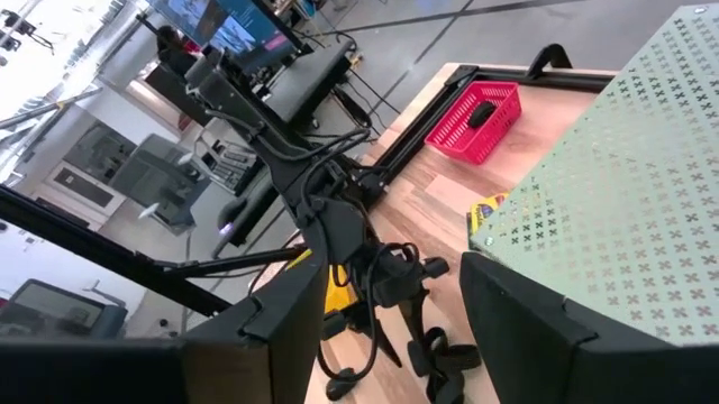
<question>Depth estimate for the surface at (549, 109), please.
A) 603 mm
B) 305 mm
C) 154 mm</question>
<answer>A</answer>
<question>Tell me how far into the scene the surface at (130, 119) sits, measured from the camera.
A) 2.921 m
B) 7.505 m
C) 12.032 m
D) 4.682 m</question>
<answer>D</answer>
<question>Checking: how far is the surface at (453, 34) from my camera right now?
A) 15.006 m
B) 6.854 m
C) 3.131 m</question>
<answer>C</answer>
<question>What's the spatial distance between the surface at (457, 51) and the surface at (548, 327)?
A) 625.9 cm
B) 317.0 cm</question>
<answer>B</answer>
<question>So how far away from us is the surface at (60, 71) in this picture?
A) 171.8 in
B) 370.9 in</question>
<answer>A</answer>
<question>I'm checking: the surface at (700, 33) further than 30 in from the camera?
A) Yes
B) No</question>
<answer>B</answer>
